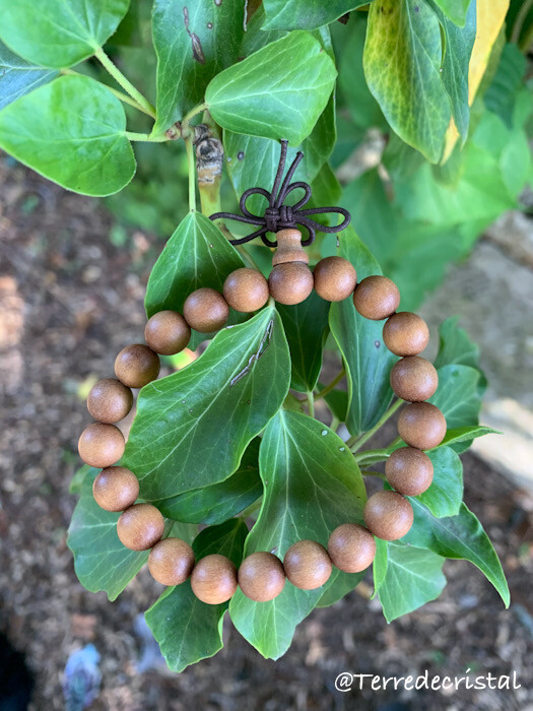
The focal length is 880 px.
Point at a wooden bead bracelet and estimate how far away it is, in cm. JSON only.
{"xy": [209, 320], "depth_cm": 19.4}
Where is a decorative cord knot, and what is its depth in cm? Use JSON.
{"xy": [282, 210], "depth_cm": 19.7}
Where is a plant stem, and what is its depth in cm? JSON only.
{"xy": [124, 82], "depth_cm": 18.9}
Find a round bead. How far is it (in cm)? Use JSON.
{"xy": [261, 576], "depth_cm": 18.5}
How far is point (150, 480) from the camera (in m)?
0.194
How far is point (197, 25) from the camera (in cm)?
19.2
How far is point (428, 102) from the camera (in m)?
0.197
